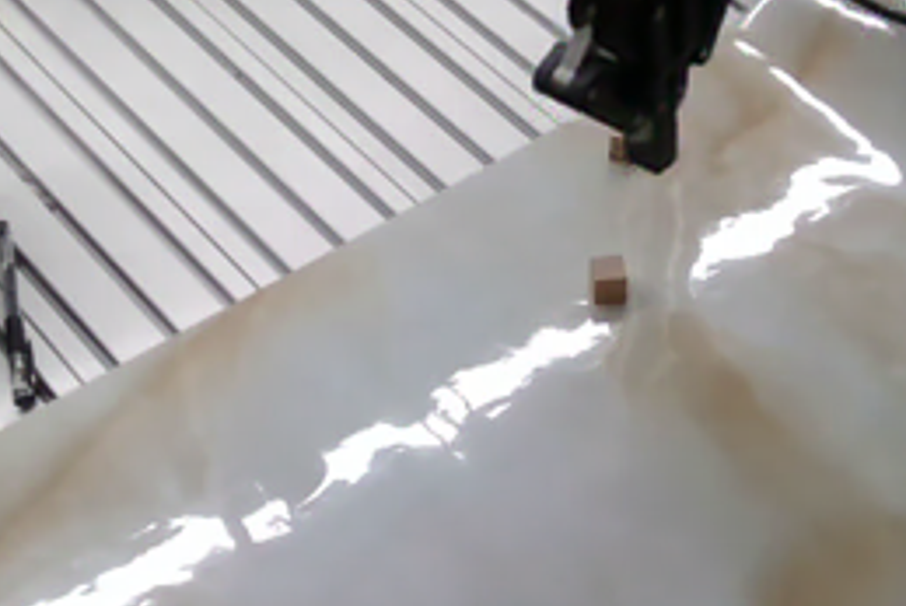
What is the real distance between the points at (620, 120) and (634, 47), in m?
0.032
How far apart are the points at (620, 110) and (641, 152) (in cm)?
5.0
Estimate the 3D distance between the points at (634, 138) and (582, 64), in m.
0.076
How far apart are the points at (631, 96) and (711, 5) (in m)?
0.056
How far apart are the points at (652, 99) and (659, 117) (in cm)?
1.6
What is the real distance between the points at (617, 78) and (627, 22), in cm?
5.3
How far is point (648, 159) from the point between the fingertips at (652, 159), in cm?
1.6
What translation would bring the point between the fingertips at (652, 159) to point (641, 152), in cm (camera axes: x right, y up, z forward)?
-0.6, -0.1, -2.1
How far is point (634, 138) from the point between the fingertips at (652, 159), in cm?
2.7
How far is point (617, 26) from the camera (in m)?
0.658
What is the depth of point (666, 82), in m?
0.717
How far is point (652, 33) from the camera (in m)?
0.668
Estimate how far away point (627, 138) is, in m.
0.736
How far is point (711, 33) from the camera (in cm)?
72.1
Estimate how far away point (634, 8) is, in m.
0.661
